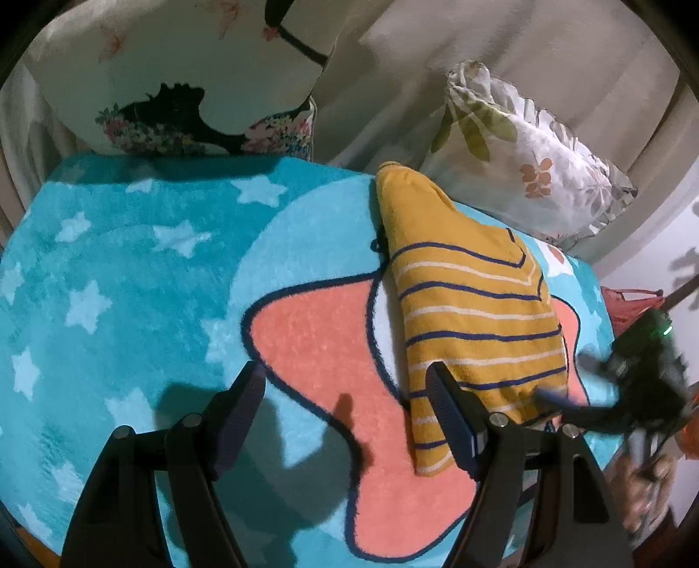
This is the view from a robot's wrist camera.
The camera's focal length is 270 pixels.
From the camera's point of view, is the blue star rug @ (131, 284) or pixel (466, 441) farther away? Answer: the blue star rug @ (131, 284)
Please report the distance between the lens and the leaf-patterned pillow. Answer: around 0.247 m
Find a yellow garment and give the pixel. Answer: (472, 315)
